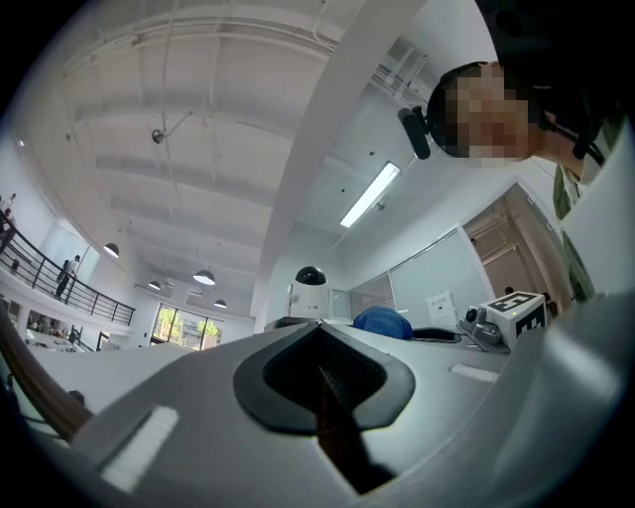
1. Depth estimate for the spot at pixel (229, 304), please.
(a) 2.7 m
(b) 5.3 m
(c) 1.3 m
b
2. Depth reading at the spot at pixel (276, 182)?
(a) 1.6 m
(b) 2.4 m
b
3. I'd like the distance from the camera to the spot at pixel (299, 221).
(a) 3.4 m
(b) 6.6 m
a
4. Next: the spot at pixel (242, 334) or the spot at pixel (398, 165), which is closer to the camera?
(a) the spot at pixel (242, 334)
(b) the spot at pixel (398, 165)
b
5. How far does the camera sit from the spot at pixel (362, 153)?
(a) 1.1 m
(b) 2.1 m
b
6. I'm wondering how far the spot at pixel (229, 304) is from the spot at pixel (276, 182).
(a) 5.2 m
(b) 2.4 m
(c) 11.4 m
a
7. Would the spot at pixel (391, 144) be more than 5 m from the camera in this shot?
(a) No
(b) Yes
a
